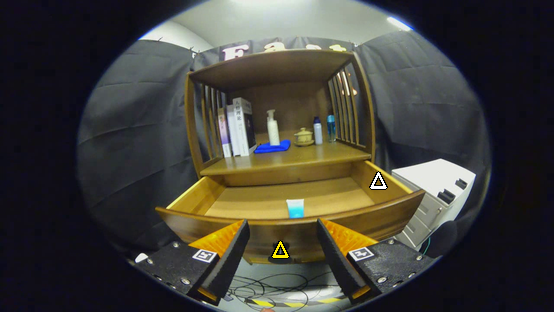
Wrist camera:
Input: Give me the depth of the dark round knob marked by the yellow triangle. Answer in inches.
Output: ~6.3 in
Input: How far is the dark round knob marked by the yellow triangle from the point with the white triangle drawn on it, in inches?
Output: ~11.4 in
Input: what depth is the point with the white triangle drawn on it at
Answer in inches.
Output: ~11.4 in
